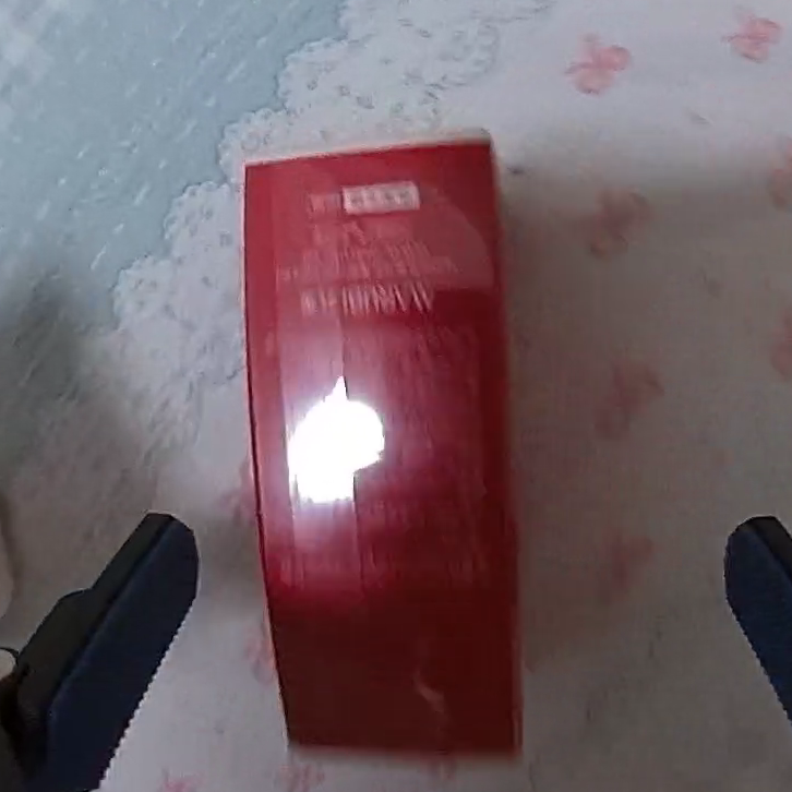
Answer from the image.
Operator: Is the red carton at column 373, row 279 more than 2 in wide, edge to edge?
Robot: No.
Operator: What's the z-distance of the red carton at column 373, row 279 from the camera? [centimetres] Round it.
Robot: 9 cm.
